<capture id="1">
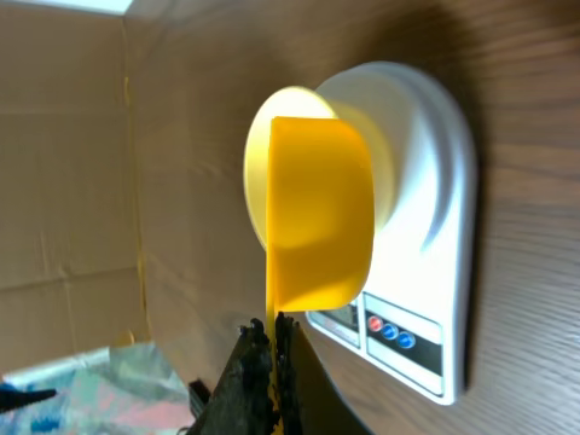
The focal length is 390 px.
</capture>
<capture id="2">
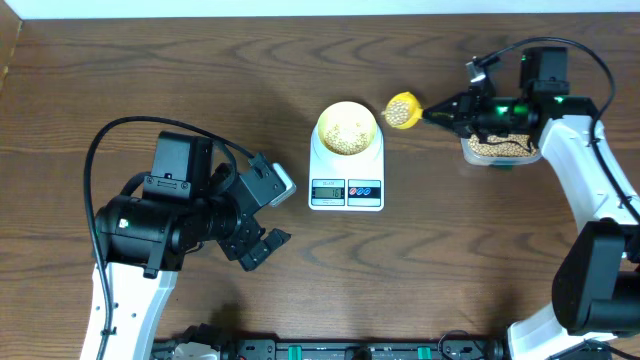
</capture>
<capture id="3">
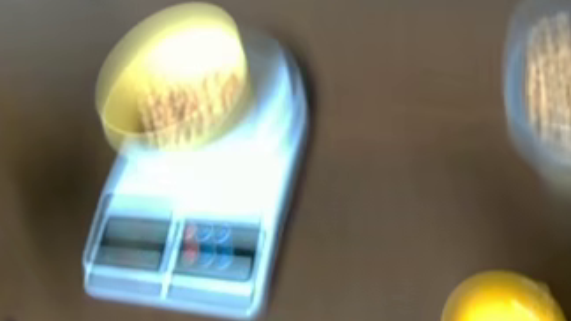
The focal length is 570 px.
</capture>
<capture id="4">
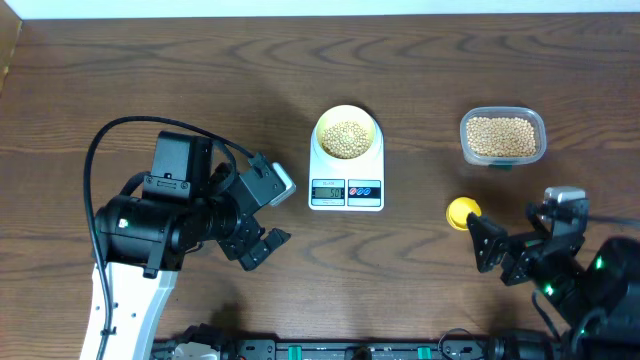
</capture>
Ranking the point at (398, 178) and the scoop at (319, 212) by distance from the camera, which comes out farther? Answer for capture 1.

the point at (398, 178)

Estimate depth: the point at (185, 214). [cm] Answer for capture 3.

42.7 cm

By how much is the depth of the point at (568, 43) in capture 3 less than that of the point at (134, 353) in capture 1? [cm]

68.0 cm

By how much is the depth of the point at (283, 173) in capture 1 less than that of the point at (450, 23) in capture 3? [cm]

34.8 cm

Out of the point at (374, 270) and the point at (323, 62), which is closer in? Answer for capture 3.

the point at (374, 270)

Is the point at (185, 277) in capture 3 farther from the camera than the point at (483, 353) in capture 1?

yes

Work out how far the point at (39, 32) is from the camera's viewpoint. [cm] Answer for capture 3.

66.5 cm

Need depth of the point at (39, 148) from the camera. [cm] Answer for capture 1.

81.9 cm

